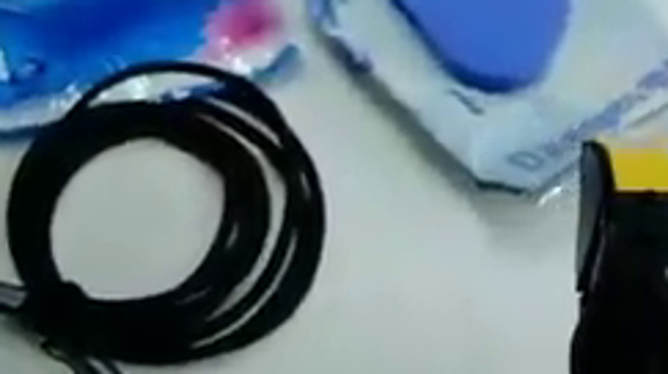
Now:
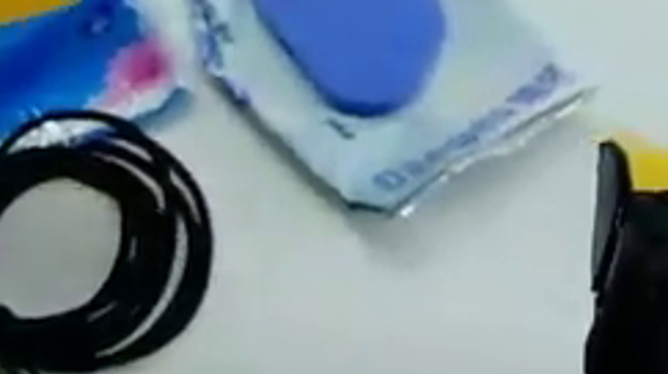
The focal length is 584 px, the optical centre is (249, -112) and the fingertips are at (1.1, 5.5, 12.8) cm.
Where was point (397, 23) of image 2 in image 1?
out of view
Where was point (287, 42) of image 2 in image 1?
[405, 6]
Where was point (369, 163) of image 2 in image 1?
[501, 141]
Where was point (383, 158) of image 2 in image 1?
[515, 136]
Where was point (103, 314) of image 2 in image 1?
[194, 300]
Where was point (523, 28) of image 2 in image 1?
[647, 12]
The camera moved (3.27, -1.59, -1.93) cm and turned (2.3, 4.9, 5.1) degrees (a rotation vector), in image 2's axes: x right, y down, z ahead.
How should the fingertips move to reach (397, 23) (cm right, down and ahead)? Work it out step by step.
Match in image 1: out of view, so can't triangulate
Depth by eye ≈ 24.8 cm
Right of the camera ≈ 6.5 cm
Down from the camera ≈ 6.0 cm
From the fingertips = (right, down, depth) - fingertips = (6.5, 6.0, 24.8) - (1.1, 5.5, 12.8) = (5.4, 0.5, 12.0) cm
Would the fingertips close on that exact spot? no
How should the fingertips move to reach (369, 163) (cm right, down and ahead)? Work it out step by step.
Match in image 1: (501, 141)
Lens distortion: too large to triangulate
Depth by eye ≈ 19.2 cm
Right of the camera ≈ 4.4 cm
Down from the camera ≈ 10.0 cm
From the fingertips = (right, down, depth) - fingertips = (4.4, 10.0, 19.2) - (1.1, 5.5, 12.8) = (3.3, 4.5, 6.4) cm
Would the fingertips close on that exact spot? no
